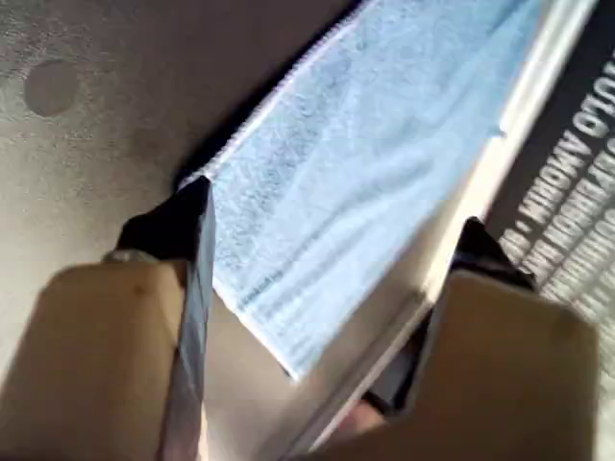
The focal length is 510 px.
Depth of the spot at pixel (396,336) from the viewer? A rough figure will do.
I'd estimate 78cm.
